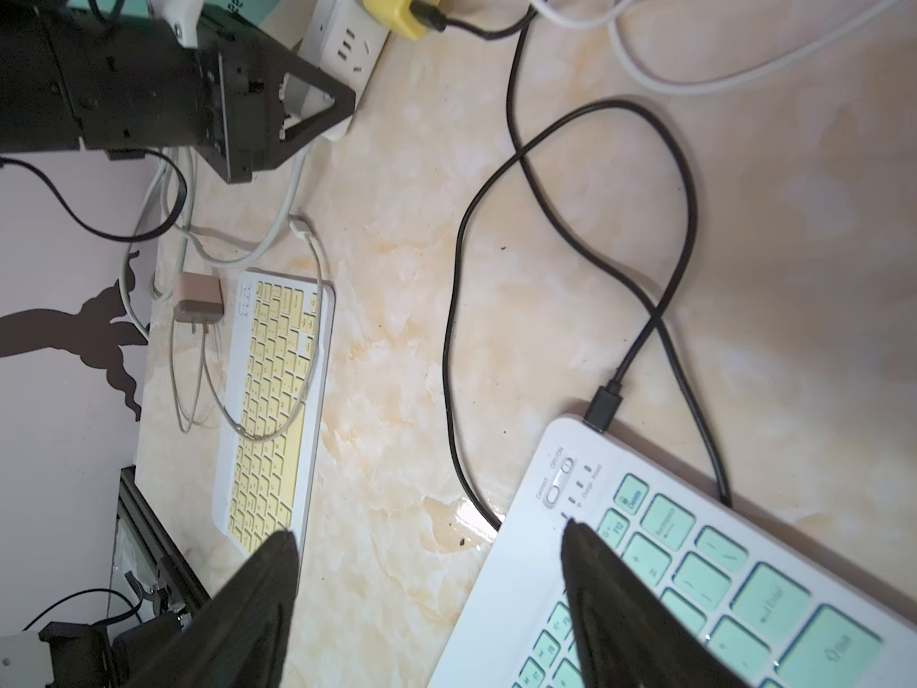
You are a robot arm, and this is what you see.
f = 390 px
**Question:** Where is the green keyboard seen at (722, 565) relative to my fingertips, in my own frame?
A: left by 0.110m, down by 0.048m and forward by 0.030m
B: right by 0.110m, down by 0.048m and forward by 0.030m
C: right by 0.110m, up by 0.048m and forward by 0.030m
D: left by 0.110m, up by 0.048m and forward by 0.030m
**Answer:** B

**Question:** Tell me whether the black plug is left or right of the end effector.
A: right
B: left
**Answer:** A

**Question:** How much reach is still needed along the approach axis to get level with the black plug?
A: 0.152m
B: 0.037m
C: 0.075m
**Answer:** C

